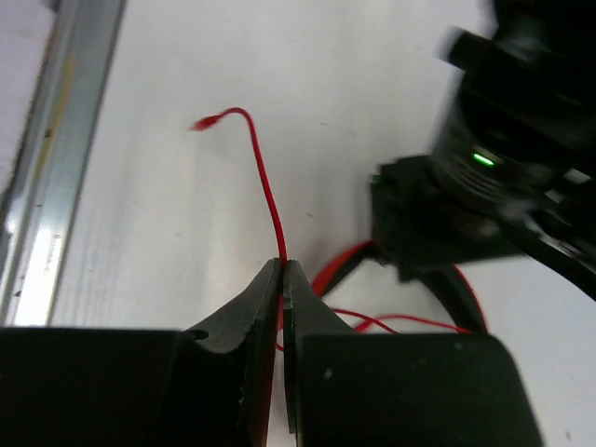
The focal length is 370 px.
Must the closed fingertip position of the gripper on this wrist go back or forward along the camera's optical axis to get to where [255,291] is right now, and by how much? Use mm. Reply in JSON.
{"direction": "back", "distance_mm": 41}

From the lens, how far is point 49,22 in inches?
10.49

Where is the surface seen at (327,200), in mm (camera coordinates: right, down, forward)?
(25, -25, 316)

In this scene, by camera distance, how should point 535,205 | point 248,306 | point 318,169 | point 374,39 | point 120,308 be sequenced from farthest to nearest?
point 374,39, point 318,169, point 120,308, point 535,205, point 248,306

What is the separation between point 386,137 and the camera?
344 mm

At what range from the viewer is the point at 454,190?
0.155m

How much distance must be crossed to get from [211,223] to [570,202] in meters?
0.226

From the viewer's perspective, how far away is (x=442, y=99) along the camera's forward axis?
371mm

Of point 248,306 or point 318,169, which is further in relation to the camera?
point 318,169

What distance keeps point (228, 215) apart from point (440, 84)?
0.850ft

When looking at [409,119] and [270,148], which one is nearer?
[270,148]

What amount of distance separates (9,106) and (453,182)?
29.1 centimetres

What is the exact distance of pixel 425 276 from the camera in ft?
1.013

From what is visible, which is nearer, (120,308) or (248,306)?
(248,306)

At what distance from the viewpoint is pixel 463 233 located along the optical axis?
19.7cm

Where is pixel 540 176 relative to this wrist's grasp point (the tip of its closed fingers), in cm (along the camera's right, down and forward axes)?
(9.1, -3.5, -2.3)

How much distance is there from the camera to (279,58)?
32.0cm

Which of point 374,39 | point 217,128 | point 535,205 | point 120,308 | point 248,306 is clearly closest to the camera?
point 248,306

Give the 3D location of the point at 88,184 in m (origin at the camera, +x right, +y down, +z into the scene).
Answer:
(-0.151, -0.032, 0.260)

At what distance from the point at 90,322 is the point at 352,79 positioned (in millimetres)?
296

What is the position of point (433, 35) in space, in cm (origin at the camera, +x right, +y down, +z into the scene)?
(14.2, -20.2, 37.8)

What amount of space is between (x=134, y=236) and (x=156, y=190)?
38 millimetres

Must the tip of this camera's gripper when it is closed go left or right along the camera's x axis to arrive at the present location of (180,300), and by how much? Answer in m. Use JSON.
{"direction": "left", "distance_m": 0.081}

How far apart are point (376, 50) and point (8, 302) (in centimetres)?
36.6

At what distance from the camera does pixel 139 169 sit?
27.2cm

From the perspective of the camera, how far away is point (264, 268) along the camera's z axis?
135mm

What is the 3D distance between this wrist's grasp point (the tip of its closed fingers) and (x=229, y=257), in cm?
14.3
